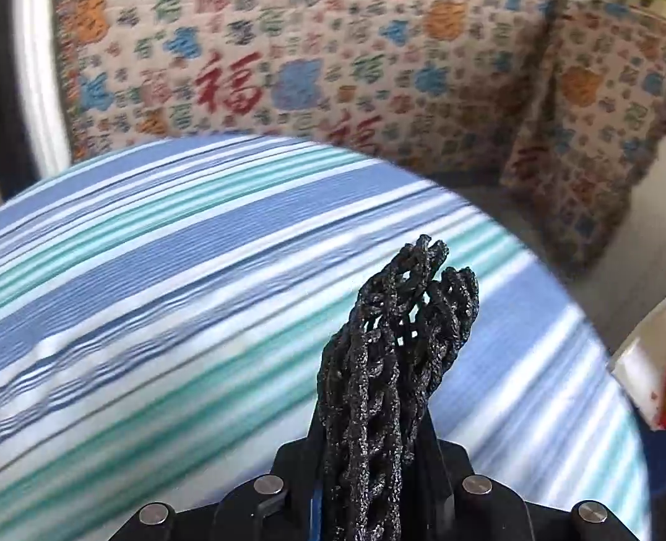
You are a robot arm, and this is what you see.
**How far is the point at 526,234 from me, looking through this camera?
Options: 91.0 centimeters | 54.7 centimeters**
91.0 centimeters

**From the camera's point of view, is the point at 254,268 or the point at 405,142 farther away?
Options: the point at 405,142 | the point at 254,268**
the point at 405,142

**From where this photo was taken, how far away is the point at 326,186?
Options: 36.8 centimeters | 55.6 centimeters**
36.8 centimeters

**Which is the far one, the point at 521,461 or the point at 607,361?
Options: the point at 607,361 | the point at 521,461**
the point at 607,361

